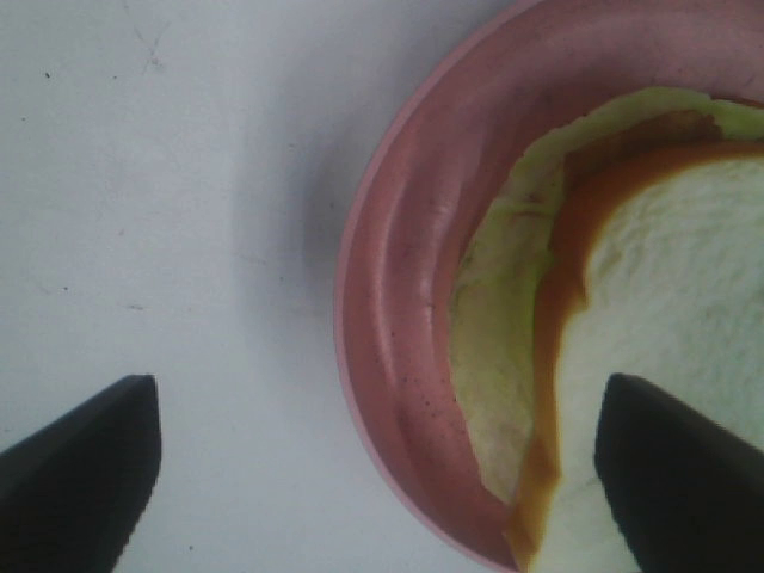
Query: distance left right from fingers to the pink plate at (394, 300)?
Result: 0.6 cm right to line up with the pink plate at (394, 300).
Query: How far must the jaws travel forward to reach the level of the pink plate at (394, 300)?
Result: That'd be 9.0 cm.
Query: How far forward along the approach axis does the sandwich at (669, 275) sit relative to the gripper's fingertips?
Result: 5.5 cm from the fingertips.
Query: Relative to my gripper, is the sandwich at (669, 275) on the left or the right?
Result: Should be right.
